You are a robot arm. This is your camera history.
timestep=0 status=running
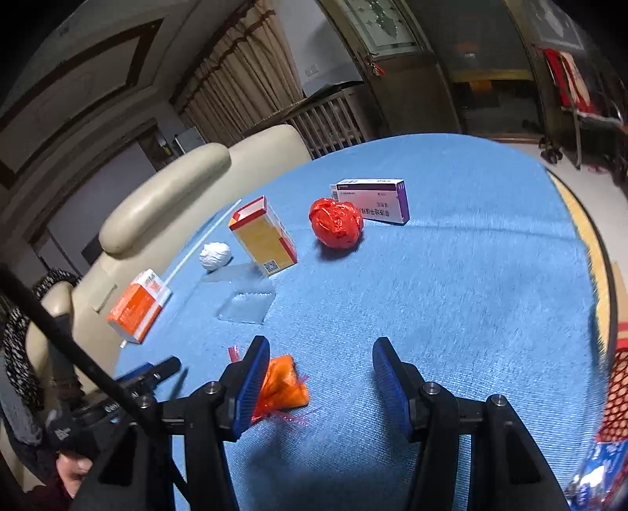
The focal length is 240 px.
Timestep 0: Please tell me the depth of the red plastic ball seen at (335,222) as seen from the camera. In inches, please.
~9.2 inches

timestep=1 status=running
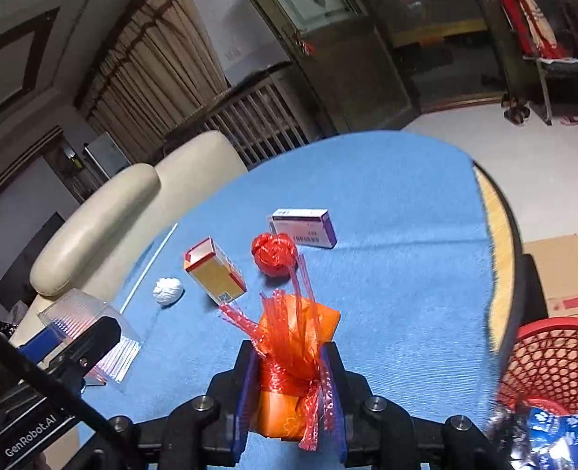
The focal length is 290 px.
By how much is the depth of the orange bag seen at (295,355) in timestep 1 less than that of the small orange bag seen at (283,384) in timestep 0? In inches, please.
1.2 inches

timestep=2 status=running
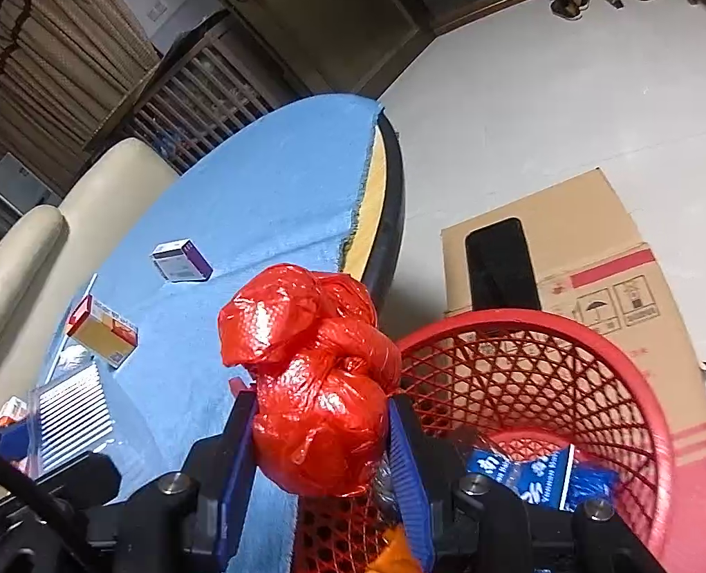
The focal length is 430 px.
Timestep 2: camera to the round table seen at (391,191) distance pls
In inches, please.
~13.5 inches

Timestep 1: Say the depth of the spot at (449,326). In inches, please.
~8.1 inches

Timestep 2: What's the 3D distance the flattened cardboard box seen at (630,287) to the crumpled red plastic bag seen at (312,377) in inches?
~14.5 inches

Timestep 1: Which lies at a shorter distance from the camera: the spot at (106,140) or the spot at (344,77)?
the spot at (344,77)

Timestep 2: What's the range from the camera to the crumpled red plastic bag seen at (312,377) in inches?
~4.3 inches

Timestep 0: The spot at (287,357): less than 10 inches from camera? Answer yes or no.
yes

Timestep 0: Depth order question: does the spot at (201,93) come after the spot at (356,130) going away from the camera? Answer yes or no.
yes

